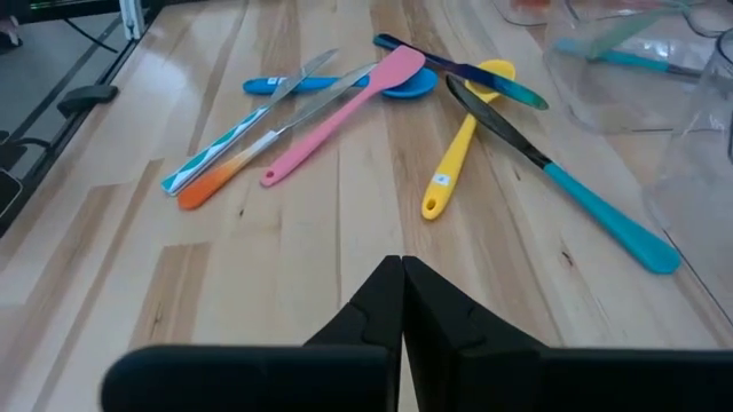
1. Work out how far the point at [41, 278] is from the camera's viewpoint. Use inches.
Roughly 10.5 inches from the viewpoint.
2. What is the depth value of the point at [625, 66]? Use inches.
The camera is 14.2 inches from the point at [625, 66].
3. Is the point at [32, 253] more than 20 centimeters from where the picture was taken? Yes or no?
Yes.
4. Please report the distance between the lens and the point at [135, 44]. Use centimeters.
Close to 50.5 centimeters.
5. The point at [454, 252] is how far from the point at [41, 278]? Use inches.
Just about 11.6 inches.
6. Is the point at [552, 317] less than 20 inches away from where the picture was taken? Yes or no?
Yes.
